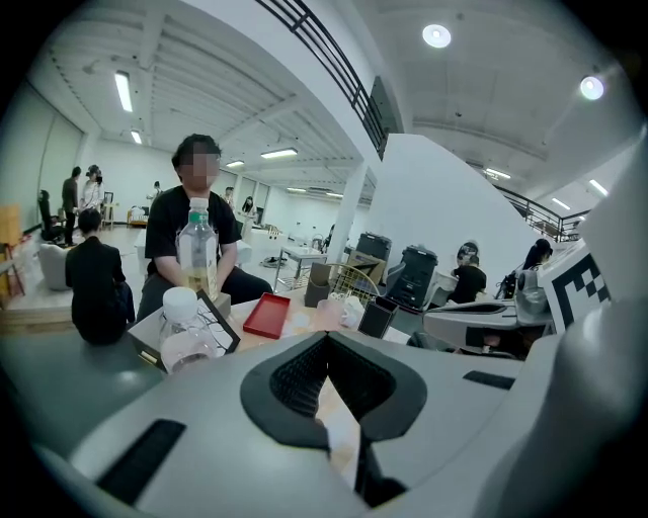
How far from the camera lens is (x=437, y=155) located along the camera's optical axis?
246.5 cm

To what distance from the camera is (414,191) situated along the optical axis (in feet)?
8.995

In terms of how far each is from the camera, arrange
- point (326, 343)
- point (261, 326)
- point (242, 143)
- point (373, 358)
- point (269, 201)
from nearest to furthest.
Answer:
point (373, 358) → point (326, 343) → point (261, 326) → point (242, 143) → point (269, 201)

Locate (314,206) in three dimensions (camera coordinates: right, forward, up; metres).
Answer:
(-0.373, 5.310, 1.845)

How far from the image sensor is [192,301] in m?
0.111

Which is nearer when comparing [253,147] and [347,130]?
[347,130]

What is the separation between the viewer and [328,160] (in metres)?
3.309

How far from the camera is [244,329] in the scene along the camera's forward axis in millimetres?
349

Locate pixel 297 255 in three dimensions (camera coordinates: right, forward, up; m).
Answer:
(-0.370, 2.022, 0.036)

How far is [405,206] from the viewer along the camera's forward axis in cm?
282.9

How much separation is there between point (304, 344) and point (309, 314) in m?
0.458

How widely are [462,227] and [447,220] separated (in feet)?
1.111

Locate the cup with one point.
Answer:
(329, 314)

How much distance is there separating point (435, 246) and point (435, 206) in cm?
79.3

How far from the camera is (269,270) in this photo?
312.5 centimetres

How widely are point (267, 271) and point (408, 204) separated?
3.216m

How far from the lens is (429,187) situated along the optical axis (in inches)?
102.22

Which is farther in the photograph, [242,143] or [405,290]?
[242,143]
